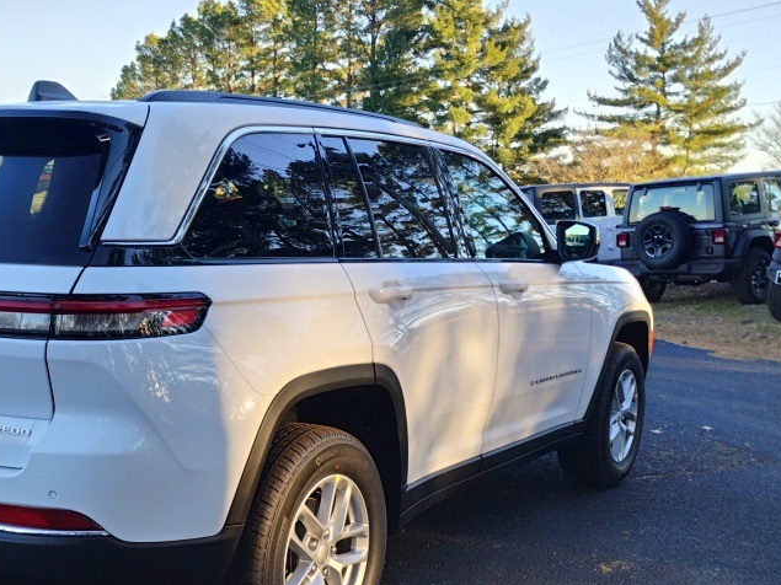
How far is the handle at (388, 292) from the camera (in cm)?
328.3
